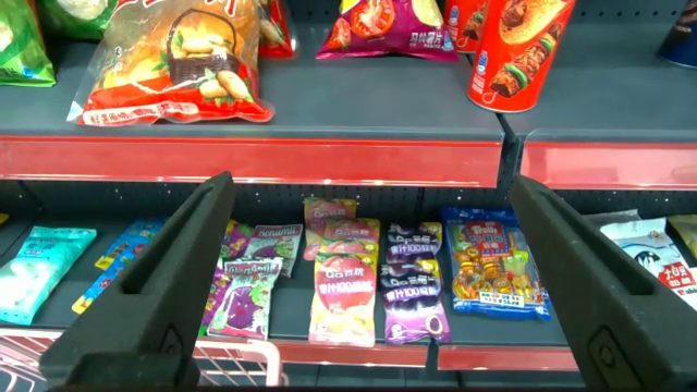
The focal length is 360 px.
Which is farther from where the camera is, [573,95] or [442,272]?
[442,272]

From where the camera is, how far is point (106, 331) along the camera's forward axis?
0.221 feet

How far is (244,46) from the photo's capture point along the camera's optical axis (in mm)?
336

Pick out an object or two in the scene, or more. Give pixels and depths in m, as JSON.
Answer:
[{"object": "packets", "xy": [359, 283], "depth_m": 0.634}, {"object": "snack bag", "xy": [174, 60], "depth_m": 0.315}]

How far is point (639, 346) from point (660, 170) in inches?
12.13

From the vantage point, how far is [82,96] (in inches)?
13.75

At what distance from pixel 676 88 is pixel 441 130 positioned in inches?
10.47

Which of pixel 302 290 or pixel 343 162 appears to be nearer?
pixel 343 162

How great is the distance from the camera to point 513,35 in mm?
292

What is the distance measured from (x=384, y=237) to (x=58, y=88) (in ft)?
1.852

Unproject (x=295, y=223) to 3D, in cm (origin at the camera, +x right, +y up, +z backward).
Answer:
(-11.6, -4.6, -80.4)

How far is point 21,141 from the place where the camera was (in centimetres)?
32.5

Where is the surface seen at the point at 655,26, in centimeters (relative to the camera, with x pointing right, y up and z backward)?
(42.4, 24.4, -48.8)

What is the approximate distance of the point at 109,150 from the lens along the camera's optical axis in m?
0.322

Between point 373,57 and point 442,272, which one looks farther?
point 442,272

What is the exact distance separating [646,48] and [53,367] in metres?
0.606

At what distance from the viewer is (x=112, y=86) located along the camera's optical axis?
323 millimetres

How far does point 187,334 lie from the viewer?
88 mm
